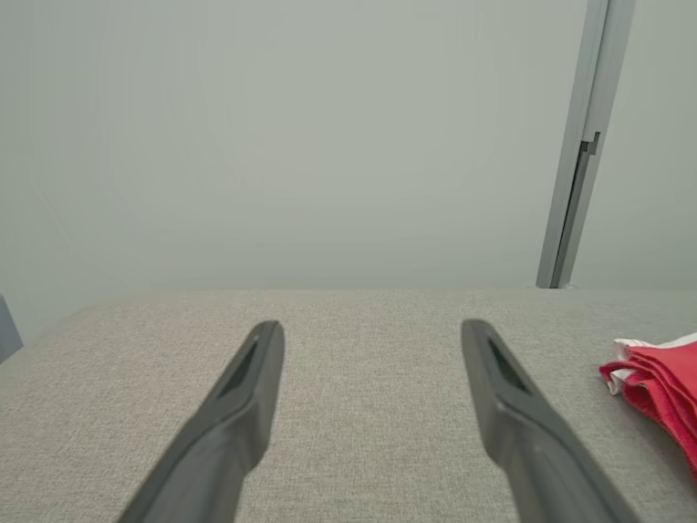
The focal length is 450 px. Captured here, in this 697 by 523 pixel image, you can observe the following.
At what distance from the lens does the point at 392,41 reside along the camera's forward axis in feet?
1.912

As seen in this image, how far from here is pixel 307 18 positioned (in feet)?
1.875

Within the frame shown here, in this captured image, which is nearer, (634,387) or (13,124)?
(634,387)

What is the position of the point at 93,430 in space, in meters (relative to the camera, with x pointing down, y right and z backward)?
(0.106, -0.160, -0.285)

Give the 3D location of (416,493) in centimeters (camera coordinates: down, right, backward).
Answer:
(12.0, 3.5, -22.6)

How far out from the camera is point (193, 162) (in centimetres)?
65.1

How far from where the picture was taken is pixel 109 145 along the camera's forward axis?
63.9cm

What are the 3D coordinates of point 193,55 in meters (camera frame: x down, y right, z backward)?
(-0.265, -0.199, -0.589)

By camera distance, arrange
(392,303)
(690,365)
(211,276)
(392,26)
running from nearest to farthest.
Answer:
1. (690,365)
2. (392,303)
3. (392,26)
4. (211,276)

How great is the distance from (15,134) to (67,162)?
0.230 feet

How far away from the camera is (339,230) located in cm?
69.4

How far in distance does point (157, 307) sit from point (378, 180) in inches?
13.79

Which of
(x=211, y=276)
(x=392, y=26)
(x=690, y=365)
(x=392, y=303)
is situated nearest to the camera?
(x=690, y=365)

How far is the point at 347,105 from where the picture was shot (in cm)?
61.6

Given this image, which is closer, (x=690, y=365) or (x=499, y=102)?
(x=690, y=365)

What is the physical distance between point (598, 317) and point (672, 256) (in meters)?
0.447

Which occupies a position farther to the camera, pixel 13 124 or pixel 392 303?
pixel 13 124

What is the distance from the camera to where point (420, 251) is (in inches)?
27.75

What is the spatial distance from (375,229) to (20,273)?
0.561 metres

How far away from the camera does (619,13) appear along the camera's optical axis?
569 millimetres

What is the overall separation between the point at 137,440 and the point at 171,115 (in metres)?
0.476

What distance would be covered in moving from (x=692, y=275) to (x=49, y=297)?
1.073 m

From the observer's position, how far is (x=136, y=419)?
0.291 meters
